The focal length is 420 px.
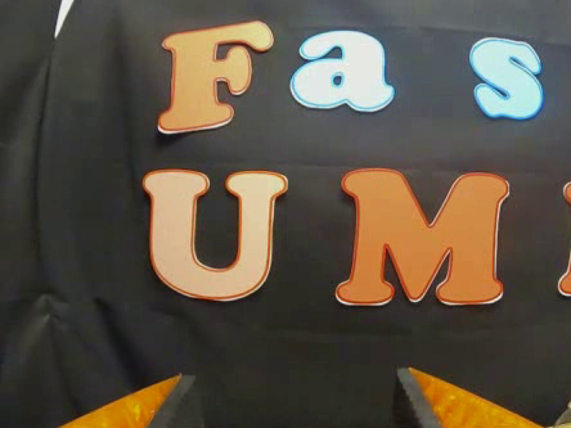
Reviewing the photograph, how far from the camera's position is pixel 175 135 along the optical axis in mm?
825

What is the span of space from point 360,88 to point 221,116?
0.29m

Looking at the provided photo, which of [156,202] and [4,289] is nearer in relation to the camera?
[4,289]

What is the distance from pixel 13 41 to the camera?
26.59 inches

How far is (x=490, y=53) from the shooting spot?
2.409 ft

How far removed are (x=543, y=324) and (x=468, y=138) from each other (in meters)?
0.47

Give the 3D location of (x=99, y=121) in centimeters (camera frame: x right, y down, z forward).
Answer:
(-42.5, -23.5, 84.9)

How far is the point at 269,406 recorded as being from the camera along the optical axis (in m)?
0.82

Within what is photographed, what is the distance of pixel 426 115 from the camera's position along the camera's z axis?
762mm

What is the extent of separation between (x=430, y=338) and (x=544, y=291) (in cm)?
26.6

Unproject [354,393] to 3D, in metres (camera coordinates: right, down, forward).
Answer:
(0.147, 0.442, 0.802)

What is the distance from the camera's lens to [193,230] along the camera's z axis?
0.81m

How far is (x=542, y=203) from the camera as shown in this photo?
2.364 feet

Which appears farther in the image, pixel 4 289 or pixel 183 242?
pixel 183 242

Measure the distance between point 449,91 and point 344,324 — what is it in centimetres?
57.5

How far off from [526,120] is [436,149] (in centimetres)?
22.2

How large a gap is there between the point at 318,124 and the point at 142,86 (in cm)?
40.7

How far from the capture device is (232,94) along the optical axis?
2.654ft

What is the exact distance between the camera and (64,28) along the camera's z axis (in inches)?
33.09

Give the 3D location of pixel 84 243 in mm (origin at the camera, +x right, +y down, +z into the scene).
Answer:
(-439, 78, 821)
